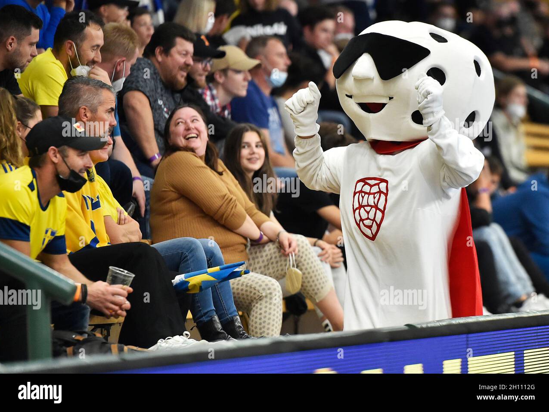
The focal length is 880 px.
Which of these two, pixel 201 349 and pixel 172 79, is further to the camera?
pixel 172 79

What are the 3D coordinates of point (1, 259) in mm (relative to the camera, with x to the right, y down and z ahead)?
(-915, 178, 2932)

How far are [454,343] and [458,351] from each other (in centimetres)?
4

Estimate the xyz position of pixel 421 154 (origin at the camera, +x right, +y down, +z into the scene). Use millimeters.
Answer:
(645, -227, 3835)

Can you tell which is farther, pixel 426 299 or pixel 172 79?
pixel 172 79

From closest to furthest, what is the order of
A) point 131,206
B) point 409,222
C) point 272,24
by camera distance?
1. point 409,222
2. point 131,206
3. point 272,24

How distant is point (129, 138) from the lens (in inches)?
201

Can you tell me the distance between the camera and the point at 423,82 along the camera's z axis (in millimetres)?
3647

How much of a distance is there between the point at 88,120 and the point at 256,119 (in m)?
2.46

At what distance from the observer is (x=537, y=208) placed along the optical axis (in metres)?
7.35

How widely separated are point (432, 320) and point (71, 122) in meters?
1.77

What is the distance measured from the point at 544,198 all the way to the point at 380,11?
3744 mm

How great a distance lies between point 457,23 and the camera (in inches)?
439

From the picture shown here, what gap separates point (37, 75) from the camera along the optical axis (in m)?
4.30

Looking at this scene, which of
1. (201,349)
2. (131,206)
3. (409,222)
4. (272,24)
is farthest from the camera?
(272,24)

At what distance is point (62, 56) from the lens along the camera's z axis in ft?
14.6

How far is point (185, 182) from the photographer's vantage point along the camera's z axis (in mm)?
4630

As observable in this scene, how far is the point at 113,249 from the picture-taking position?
379cm

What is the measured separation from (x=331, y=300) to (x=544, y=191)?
3.13m

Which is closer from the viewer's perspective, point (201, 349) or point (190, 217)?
point (201, 349)

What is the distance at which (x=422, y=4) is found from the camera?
10582 mm

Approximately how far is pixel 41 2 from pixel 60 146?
1.75 m

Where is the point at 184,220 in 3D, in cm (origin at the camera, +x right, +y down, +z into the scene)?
(-48, 8, 467)
